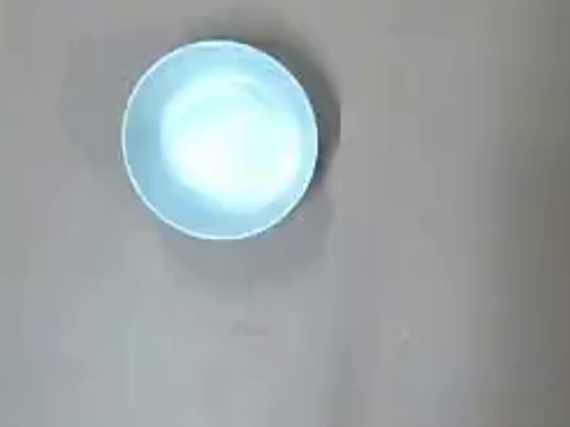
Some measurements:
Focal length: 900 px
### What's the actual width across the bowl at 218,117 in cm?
12.2

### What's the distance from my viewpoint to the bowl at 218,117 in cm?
58.5

